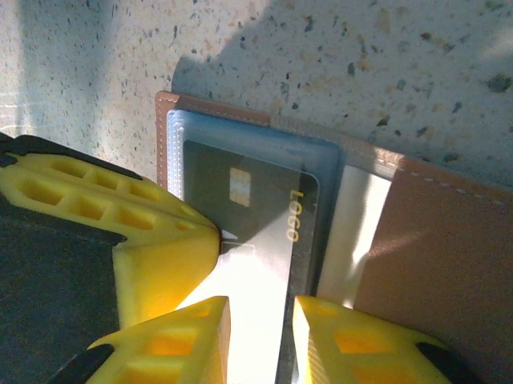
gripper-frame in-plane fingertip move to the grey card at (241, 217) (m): left 0.007, up 0.021
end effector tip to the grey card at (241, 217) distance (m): 0.029
